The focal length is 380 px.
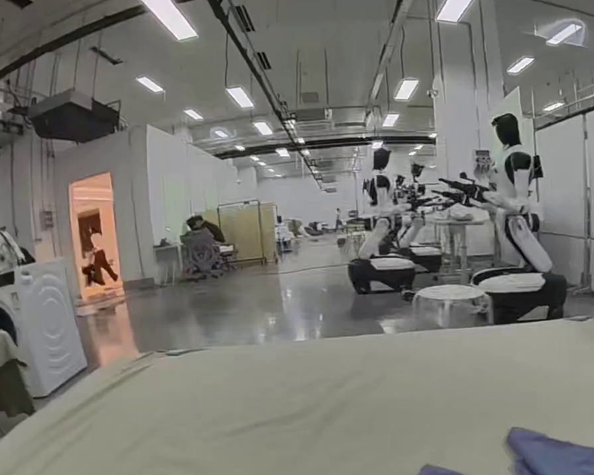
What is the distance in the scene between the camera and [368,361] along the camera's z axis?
2.738 ft

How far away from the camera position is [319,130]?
9.067m

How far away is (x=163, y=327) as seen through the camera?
12.735ft

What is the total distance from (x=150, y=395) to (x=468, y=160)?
6.098 meters

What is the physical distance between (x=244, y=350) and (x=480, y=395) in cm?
67.8

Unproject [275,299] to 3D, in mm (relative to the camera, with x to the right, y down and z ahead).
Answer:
(-276, 734, 4606)

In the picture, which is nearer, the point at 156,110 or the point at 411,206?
the point at 411,206

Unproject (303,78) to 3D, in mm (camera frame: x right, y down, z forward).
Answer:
(-22, -3872, 8942)

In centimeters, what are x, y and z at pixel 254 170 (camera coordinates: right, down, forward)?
(-100.2, -153.3, 872.6)

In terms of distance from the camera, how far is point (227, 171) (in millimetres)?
8738

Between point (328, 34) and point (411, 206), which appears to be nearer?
point (411, 206)

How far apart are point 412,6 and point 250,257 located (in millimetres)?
5936

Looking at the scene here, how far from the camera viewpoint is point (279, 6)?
263.27 inches

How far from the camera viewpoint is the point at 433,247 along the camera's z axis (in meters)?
5.241

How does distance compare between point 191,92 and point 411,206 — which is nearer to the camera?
point 411,206

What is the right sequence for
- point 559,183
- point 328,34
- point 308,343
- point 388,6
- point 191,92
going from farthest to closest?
point 191,92 > point 328,34 > point 388,6 > point 559,183 > point 308,343

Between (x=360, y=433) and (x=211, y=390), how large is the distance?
390 millimetres

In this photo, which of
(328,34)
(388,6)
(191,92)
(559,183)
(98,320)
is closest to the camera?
(559,183)

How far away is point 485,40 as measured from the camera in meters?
5.616

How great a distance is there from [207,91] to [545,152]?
288.83 inches

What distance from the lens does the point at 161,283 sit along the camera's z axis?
712.2cm

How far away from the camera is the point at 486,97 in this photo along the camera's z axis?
5679mm

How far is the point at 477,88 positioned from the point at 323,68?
4172 millimetres
